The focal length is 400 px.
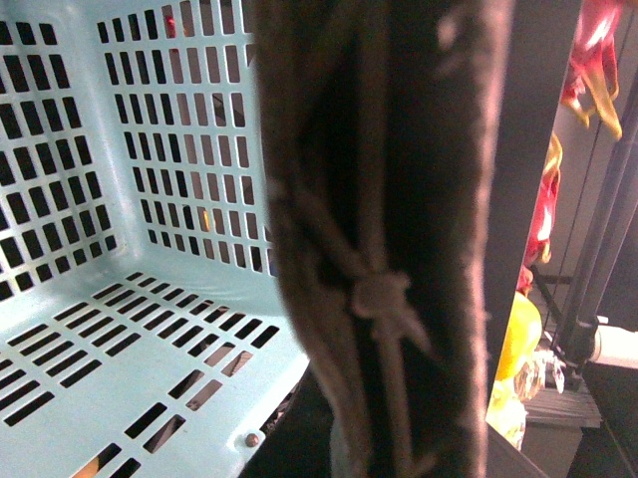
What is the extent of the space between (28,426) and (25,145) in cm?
17.4

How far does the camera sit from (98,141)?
0.299 m

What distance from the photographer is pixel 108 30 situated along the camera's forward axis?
0.267 m

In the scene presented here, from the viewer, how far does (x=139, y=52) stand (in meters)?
0.270

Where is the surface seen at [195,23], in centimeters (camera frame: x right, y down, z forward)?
(-7.5, -13.5, 24.1)

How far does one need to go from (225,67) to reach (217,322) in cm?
17.0

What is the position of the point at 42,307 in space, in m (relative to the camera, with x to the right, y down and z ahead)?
(-0.203, 0.046, 0.289)

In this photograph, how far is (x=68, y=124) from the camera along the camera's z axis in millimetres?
281

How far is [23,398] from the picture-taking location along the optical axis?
22.6cm

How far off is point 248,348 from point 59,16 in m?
0.251

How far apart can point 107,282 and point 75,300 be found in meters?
0.026

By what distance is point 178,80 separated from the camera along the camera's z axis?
0.265 meters

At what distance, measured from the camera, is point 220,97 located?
265 mm

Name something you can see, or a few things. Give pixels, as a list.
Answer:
- whitish zip tie [381,295]

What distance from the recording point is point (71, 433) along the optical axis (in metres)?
0.208
